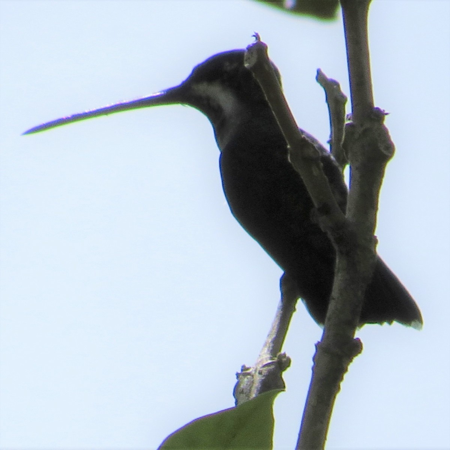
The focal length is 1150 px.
grip width for the hummingbird at column 269, row 184 = 24 mm
the hummingbird at column 269, row 184 z-depth = 243 mm
